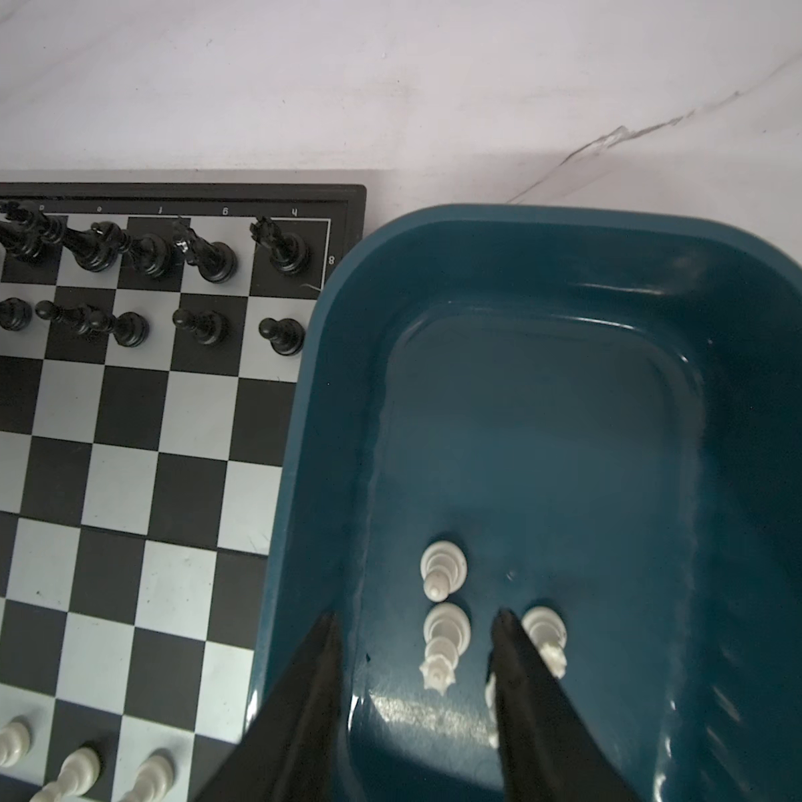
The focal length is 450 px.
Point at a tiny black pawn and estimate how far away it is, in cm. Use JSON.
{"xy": [203, 324], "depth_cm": 19.9}
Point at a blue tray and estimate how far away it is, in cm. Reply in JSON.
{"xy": [582, 393], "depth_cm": 19.4}
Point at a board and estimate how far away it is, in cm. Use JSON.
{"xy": [34, 522], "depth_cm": 21.6}
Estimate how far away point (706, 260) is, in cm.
14.1
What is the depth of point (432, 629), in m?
0.19
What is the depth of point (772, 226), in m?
0.19
